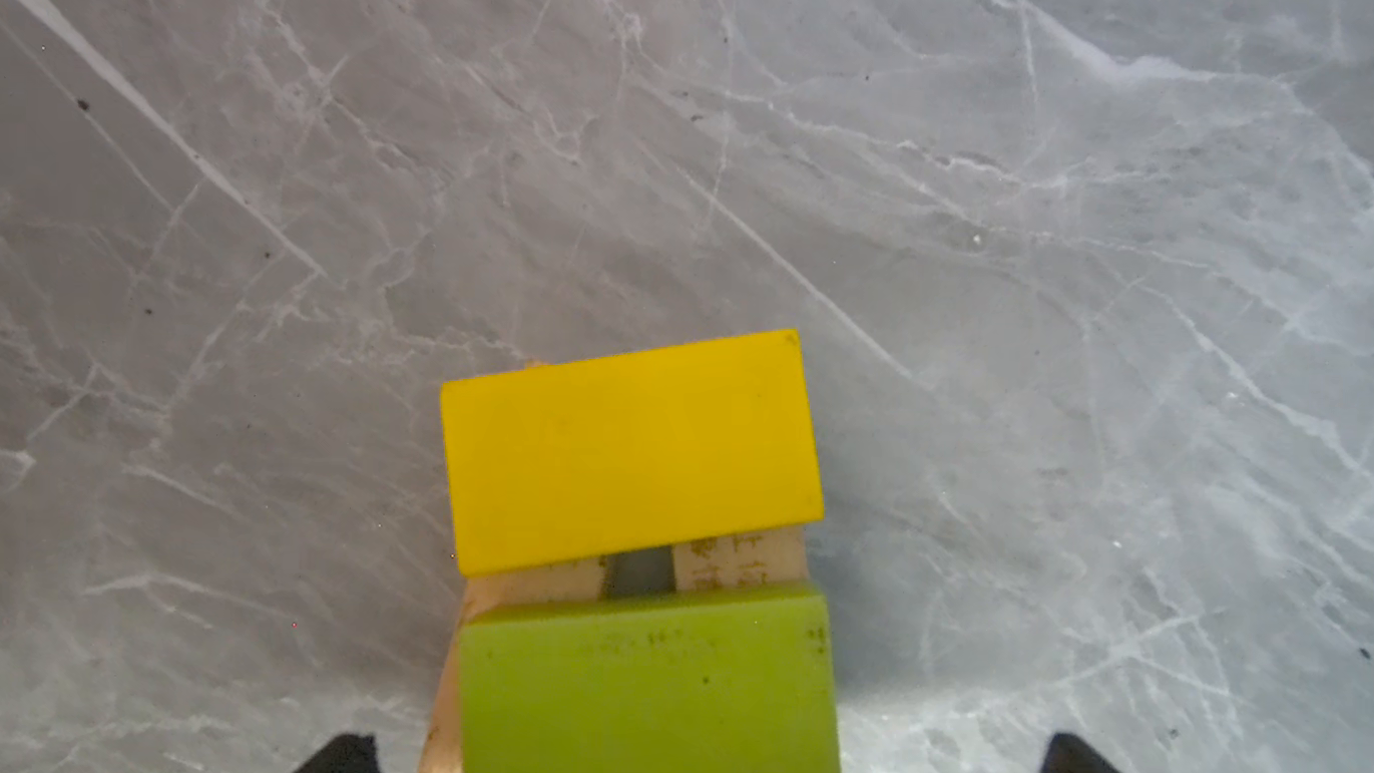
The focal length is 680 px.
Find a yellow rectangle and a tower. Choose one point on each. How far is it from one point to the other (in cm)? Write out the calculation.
Yellow rectangle: at (629, 444), depth ≈ 11.3 cm
Tower: at (635, 517), depth ≈ 11.2 cm
Gap across the image ≈ 1.1 cm
Depth gap = 11.3 − 11.2 = 0.1 cm
Distance = √(gap across the image² + depth gap²) = √(1.1² + 0.1²) = 1.1 cm
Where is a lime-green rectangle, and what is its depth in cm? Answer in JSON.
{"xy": [649, 707], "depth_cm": 10.9}
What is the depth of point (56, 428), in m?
0.14
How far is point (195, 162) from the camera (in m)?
0.14
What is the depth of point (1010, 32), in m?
0.15
